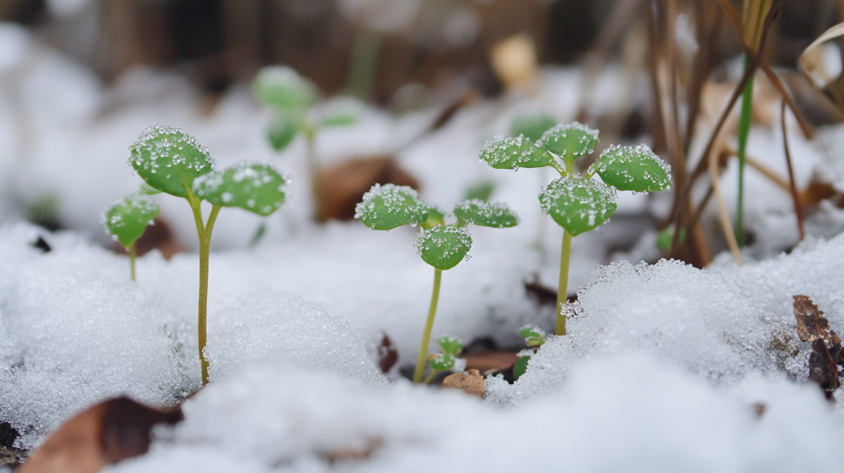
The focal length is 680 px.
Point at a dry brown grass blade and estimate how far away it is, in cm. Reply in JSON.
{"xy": [792, 179], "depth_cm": 9.7}
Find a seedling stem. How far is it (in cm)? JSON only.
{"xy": [428, 328], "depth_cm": 9.0}
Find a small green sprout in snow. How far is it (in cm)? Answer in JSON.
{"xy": [208, 184], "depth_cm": 6.9}
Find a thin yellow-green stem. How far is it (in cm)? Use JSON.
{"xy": [202, 275], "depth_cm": 8.1}
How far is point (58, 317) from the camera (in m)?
0.09
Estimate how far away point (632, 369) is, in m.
0.07
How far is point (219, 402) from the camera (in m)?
0.07
